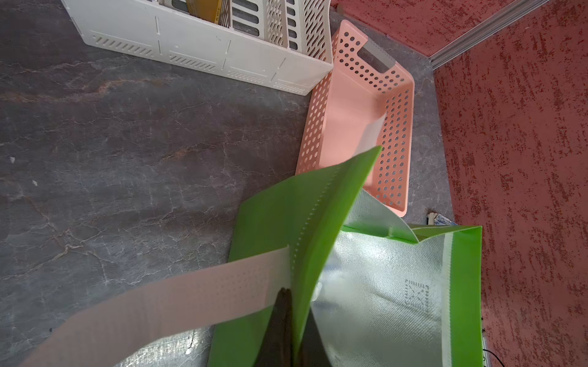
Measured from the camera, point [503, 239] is 56.6 cm away.
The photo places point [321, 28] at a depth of 36.1 cm.
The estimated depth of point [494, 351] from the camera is 58.1 cm.
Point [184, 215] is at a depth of 28.4 cm.
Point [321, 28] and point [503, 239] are 69.6 cm apart.
